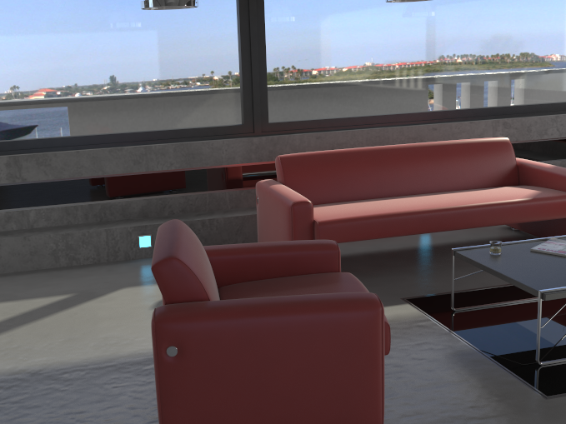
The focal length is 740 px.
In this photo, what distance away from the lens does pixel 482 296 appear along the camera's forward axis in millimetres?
5323

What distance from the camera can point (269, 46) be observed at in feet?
22.9

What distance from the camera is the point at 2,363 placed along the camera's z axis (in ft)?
14.3

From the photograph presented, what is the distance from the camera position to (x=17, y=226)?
648cm

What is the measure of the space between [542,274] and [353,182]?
2.28 meters

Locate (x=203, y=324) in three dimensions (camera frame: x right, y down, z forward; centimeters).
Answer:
(-35, 49, 321)

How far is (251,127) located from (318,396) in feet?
13.3

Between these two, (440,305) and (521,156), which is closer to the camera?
(440,305)

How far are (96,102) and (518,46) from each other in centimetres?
433

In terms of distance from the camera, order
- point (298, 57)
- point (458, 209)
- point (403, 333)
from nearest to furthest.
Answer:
point (403, 333) < point (458, 209) < point (298, 57)

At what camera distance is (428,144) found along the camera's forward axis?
6.69 m

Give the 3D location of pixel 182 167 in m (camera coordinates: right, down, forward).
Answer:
(-0.94, -0.42, 6.81)

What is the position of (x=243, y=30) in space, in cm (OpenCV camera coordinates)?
(-36, -168, 683)

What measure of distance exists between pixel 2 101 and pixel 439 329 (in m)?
4.19

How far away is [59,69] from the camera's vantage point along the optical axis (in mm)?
6469

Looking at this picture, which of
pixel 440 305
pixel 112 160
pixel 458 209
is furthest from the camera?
pixel 112 160

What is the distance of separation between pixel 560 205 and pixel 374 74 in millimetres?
2261

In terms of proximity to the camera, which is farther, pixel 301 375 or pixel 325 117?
pixel 325 117

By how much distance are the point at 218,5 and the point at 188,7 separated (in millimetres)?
1736

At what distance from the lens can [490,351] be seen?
14.4 feet

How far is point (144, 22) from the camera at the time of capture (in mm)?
6604

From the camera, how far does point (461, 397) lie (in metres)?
3.82

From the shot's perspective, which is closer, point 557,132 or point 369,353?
point 369,353
